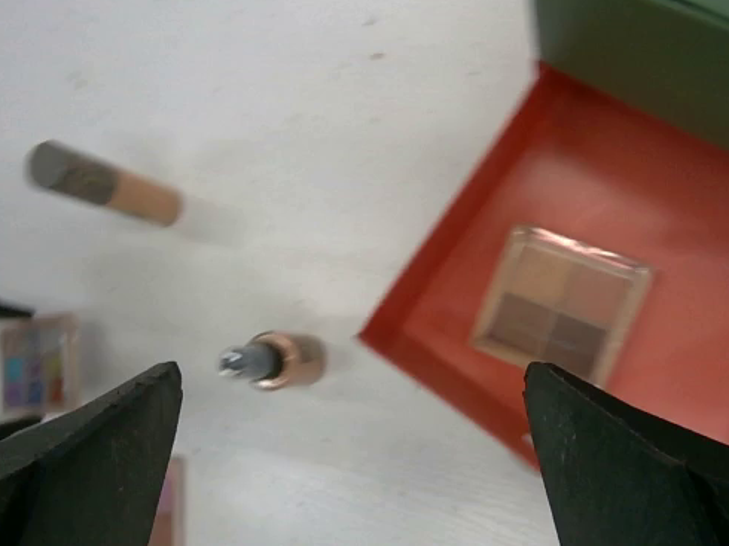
<question>To get the brown palette at (563,299) sliding away from the black-capped tan-brown cylindrical tube at (63,170), which side of it do I hit, left or right, camera view?</question>
<answer>Left.</answer>
<question>Would rotating the camera to the left push the brown palette at (563,299) further from the centre of view?</question>
<answer>Yes.</answer>
